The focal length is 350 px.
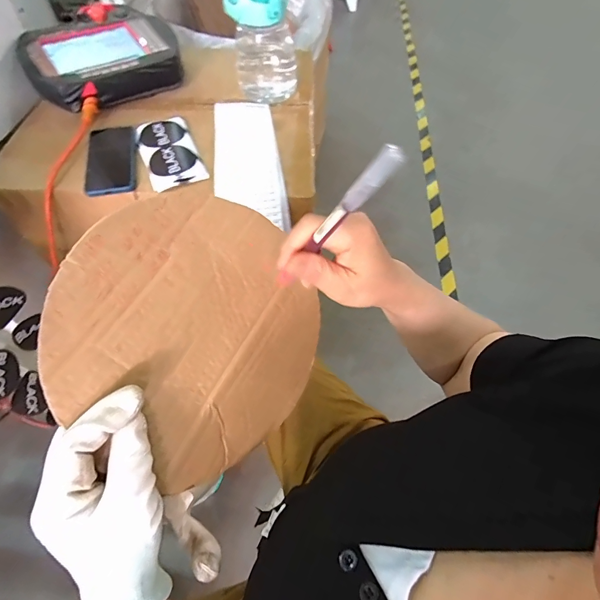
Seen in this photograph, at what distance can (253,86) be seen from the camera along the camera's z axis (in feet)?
2.30

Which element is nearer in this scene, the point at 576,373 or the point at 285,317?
the point at 576,373

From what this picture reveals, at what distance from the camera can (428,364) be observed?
1.284 feet

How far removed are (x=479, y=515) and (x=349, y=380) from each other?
79.8cm

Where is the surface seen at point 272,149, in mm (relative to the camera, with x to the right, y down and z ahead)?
(-50, -267, 631)

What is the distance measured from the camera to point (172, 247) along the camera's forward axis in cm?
28.7

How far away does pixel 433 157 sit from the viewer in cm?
157.5

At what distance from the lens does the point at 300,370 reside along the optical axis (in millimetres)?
368

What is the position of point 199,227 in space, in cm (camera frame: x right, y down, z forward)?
(-8.7, -6.2, 30.5)

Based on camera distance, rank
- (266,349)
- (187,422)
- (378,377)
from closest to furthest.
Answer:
(187,422)
(266,349)
(378,377)

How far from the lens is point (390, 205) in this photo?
51.22 inches

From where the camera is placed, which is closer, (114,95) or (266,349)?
(266,349)

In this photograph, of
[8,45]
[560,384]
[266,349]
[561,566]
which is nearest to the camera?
[561,566]

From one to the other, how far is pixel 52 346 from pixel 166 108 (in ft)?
2.11

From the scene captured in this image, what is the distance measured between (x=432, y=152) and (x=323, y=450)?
149.4cm

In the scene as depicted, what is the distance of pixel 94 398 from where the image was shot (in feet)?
0.78

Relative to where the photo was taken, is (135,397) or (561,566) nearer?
(561,566)

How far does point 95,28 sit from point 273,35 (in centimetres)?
36.1

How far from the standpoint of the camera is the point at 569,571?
16.3 centimetres

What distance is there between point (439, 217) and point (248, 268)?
1238 millimetres

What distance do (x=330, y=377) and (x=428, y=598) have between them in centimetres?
38.5

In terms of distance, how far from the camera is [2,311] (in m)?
0.56

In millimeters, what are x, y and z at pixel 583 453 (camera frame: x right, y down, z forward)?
(156, 84, 195)
